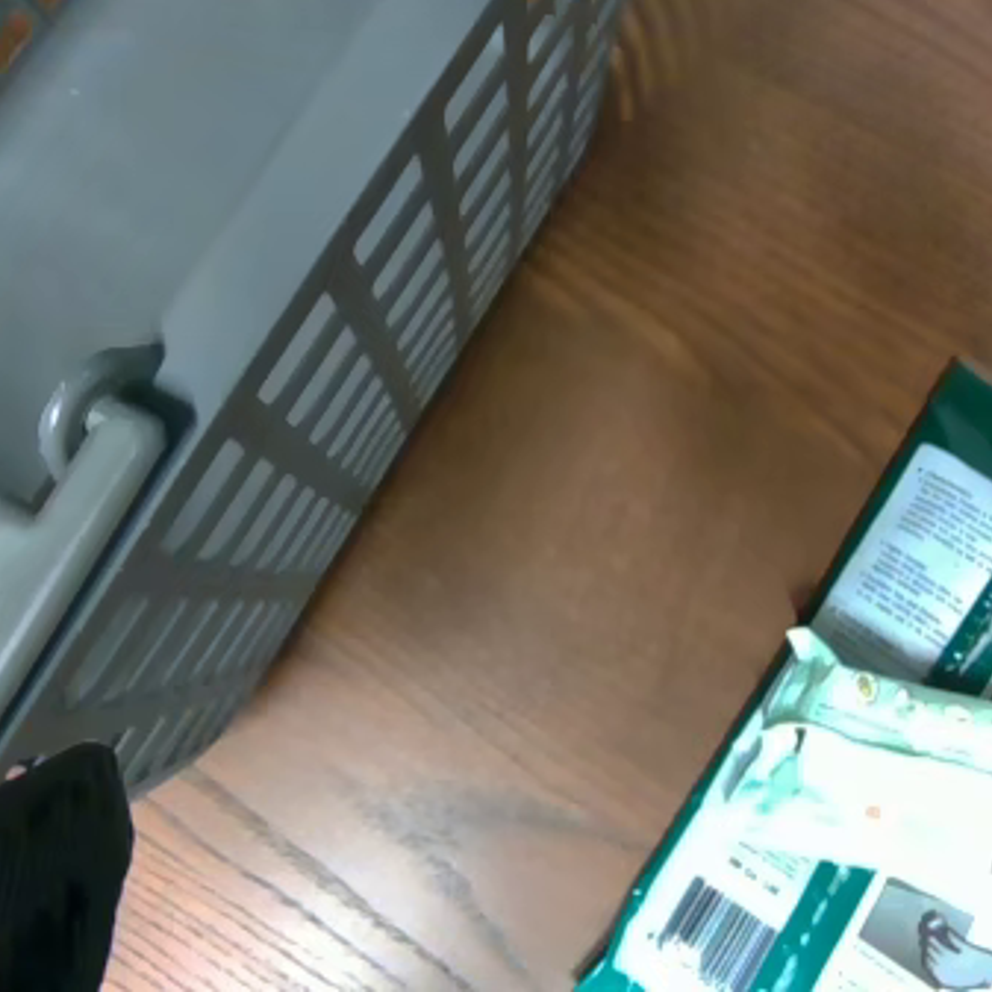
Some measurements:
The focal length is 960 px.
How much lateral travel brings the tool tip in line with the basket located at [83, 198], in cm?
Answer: 20.1cm to the left.
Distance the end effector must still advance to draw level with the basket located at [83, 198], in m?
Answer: 0.340m.
